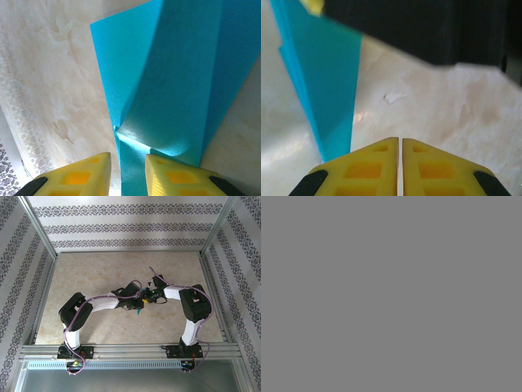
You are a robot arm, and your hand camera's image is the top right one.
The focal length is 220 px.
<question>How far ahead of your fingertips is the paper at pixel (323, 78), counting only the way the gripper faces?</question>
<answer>About 2.7 cm.</answer>
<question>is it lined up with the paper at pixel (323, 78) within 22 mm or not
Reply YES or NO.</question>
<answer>NO.</answer>
